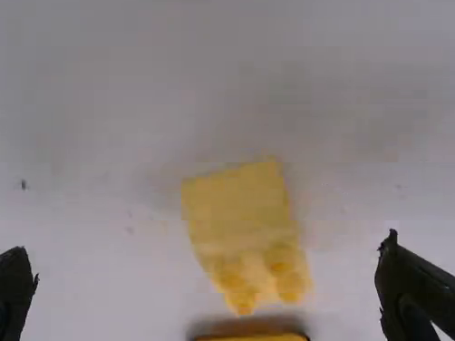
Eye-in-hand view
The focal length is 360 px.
Relative to where the gripper currently aims, the yellow block at 246,229 lies 0.012 m to the right and 0.000 m up.
